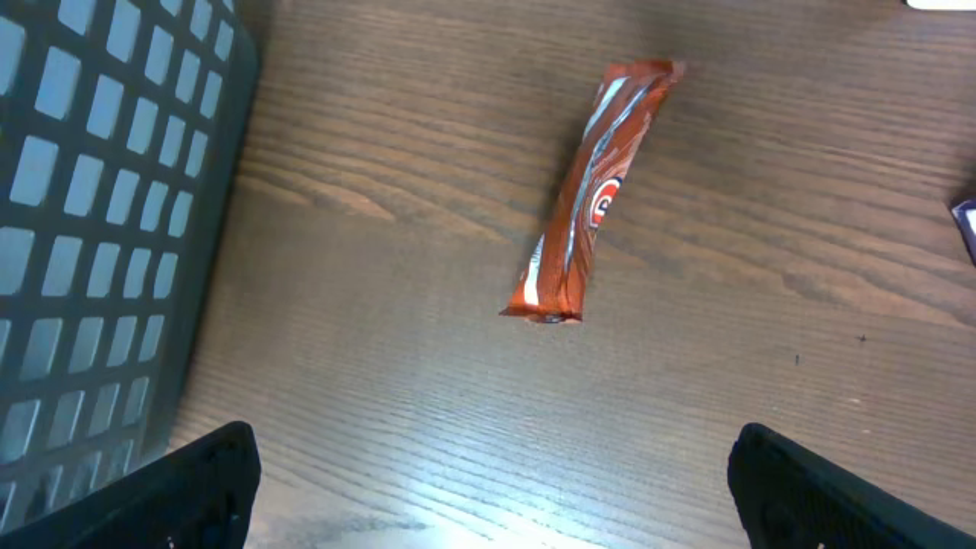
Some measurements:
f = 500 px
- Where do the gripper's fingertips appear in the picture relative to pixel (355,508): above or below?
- above
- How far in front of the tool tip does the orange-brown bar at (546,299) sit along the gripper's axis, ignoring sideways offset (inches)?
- 6.5 inches
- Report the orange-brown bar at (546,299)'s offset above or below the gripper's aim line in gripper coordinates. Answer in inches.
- 2.2 inches down
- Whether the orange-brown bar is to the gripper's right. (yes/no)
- yes
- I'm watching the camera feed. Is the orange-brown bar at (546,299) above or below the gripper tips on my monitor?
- above
